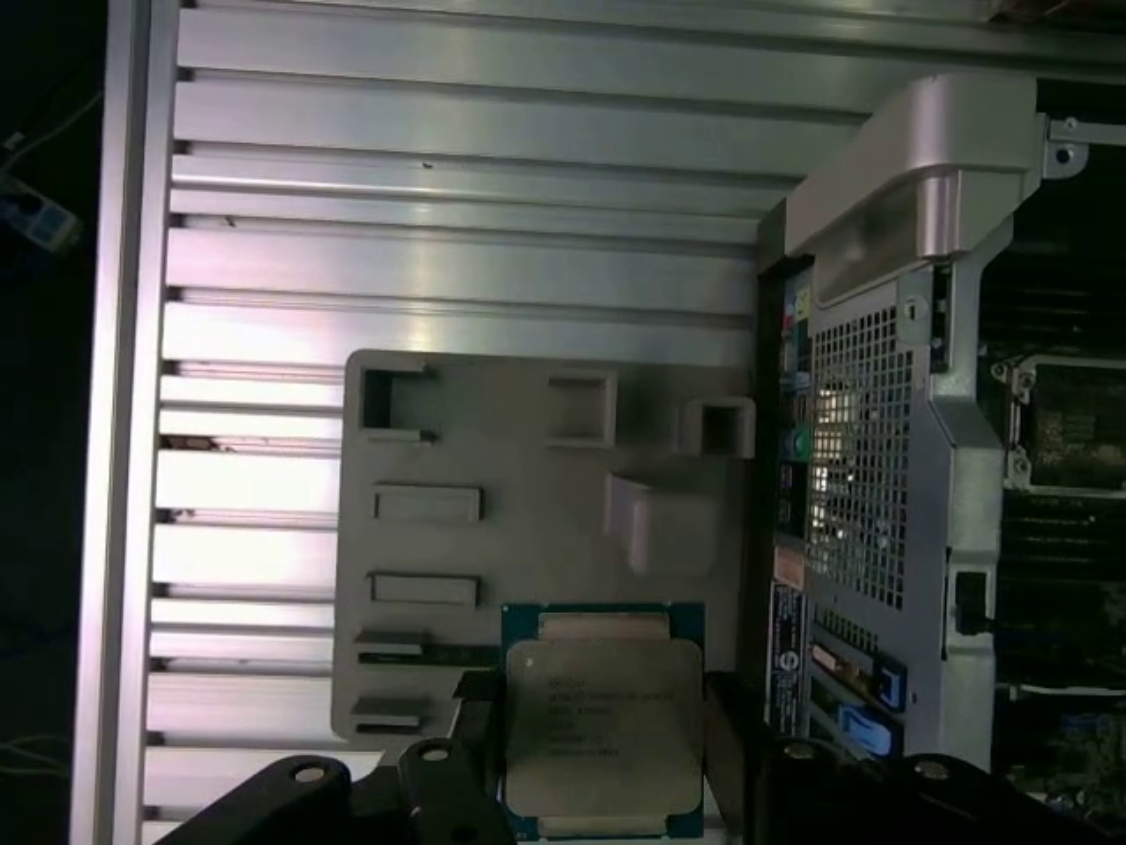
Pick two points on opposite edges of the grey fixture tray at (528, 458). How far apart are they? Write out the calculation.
Real size ≈ 21.4 cm
Opposite edges: (336, 543), (739, 561)
Apparent size = sqrt((739 - 336)^2 + (561 - 543)^2) = 403 px
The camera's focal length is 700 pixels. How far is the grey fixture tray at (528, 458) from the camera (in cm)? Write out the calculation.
Depth = focal length * real size / apparent size = 700 * 21.4 / 403 = 37.2 cm
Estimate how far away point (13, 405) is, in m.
1.115
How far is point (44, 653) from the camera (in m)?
1.125
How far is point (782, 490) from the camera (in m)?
0.361
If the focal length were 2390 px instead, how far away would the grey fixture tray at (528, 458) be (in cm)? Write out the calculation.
Depth = focal length * real size / apparent size = 2390 * 21.4 / 403 = 126.9 cm
